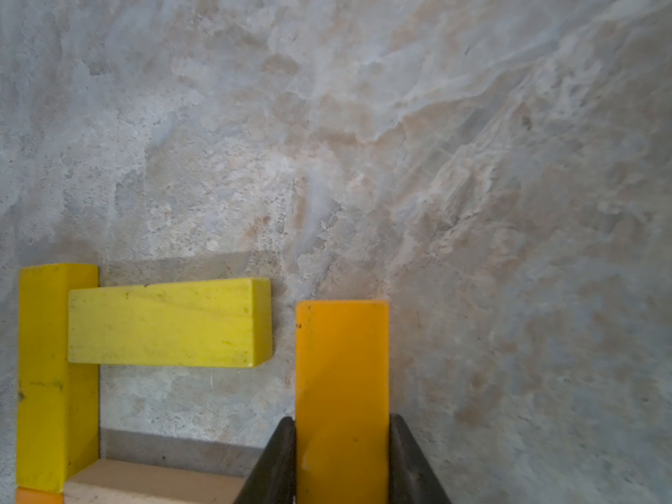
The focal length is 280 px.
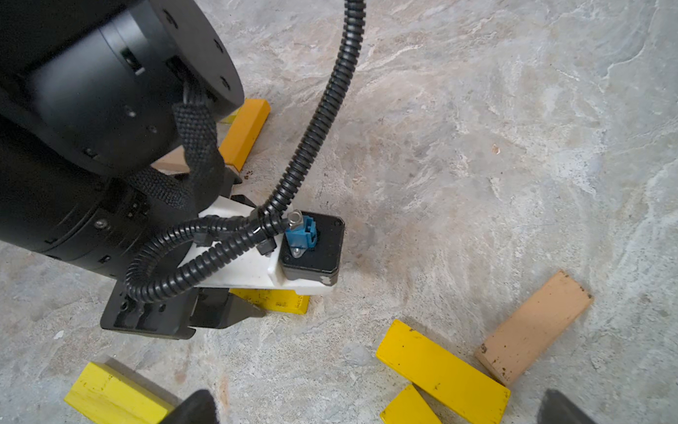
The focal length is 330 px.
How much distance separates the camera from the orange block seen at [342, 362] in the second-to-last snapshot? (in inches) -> 3.2 in
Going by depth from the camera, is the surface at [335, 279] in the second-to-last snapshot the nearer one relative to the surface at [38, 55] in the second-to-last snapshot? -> Yep
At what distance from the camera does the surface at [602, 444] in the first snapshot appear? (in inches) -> 3.2 in
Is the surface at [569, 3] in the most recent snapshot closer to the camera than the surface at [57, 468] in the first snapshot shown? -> Nope
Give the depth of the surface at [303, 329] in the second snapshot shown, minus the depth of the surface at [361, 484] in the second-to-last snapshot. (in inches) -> 7.8 in
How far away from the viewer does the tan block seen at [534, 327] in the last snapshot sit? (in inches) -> 8.7 in
